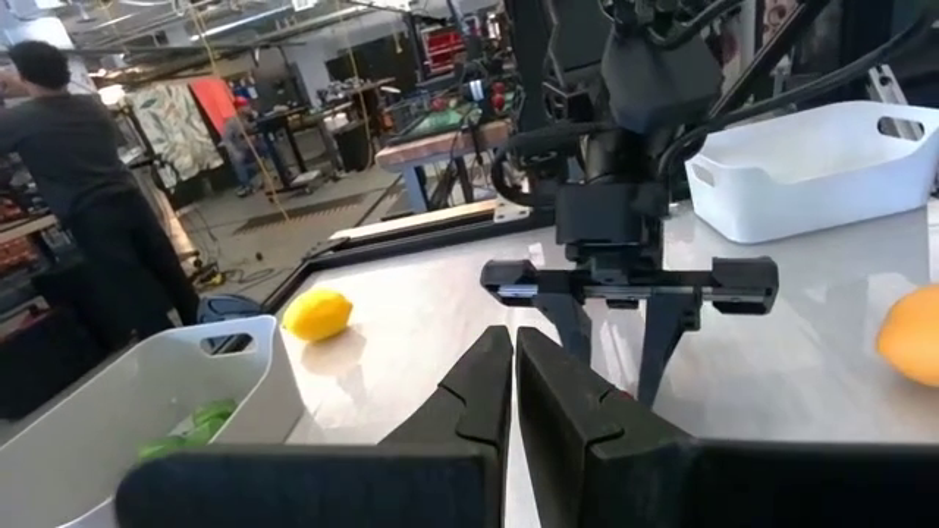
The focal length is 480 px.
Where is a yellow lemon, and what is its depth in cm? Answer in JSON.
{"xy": [317, 313], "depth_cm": 48.4}
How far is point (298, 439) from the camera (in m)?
0.364
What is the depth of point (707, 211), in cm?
50.0
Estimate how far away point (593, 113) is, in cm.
29.6
